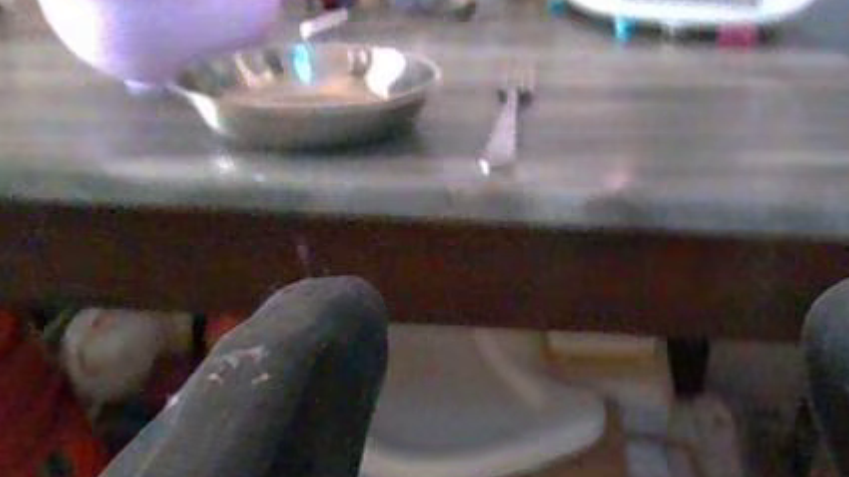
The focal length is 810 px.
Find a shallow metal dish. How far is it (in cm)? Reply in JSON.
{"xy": [302, 86], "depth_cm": 46.1}
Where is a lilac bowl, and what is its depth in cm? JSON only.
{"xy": [136, 18], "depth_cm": 43.8}
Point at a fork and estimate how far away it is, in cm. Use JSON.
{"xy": [496, 158], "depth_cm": 39.9}
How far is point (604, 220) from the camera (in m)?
0.377
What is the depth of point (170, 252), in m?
0.400
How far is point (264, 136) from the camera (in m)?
0.390
